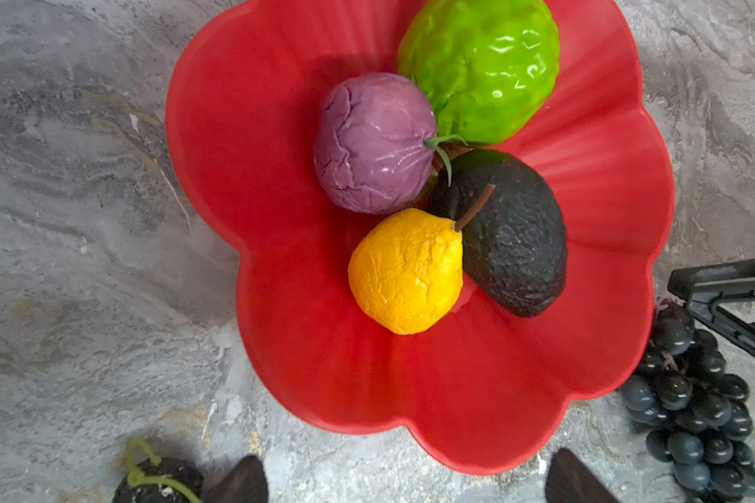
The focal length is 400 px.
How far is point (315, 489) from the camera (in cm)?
19.0
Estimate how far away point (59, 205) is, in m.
0.159
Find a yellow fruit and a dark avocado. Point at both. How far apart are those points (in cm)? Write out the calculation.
Yellow fruit: pixel (407, 261), depth: about 16.3 cm
Dark avocado: pixel (516, 249), depth: about 18.3 cm
Offset across the image: about 5.1 cm
Depth offset = 18.3 - 16.3 = 2.0 cm
Straight-line distance = sqrt(offset across the image^2 + depth offset^2) = sqrt(5.1^2 + 2.0^2) = 5.5 cm
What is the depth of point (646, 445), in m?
0.280
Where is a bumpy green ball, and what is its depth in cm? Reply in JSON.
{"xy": [481, 46], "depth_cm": 16.5}
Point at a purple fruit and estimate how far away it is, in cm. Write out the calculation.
Location: (376, 117)
Edge pixels: (318, 132), (433, 153)
Size in pixels = sqrt((433 - 318)^2 + (153 - 132)^2) = 117 px
True size: about 4.9 cm
Depth = focal length * true size / size in pixels = 400 * 4.9 / 117 = 16.8 cm
